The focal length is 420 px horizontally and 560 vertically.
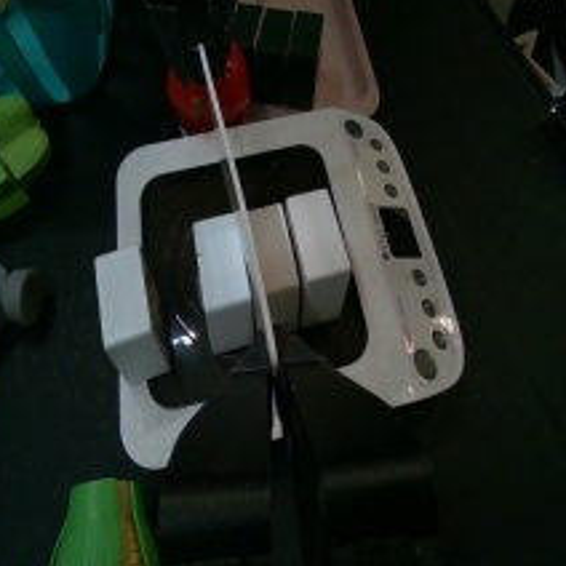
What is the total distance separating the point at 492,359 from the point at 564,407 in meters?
0.041

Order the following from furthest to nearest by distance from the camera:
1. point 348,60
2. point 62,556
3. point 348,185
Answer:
point 348,60, point 348,185, point 62,556

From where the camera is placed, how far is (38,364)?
0.760ft

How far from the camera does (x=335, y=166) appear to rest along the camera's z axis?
259 millimetres

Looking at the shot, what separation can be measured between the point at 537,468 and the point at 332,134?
0.183 metres

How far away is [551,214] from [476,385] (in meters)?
0.116

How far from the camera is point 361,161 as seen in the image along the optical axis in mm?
263

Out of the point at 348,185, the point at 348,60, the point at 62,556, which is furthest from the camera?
the point at 348,60

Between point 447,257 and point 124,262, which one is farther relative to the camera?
point 447,257

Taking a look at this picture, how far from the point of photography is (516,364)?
0.244 meters

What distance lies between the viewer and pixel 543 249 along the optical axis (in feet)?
0.903

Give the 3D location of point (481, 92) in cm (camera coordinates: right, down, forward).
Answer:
(15.4, -11.1, 33.0)

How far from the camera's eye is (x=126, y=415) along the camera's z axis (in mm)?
196

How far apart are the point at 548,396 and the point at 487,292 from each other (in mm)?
55

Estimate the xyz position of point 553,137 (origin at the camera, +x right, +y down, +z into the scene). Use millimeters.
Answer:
(199, -80, 313)

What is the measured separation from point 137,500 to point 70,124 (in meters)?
0.218

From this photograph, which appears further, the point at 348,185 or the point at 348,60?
the point at 348,60

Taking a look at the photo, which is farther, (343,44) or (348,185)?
(343,44)

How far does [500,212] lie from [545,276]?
0.139 feet

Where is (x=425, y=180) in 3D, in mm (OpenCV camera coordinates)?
(99, -54, 295)

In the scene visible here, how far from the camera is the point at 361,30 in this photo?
0.355m

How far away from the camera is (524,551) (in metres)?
0.206

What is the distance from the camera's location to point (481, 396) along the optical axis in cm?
23.6
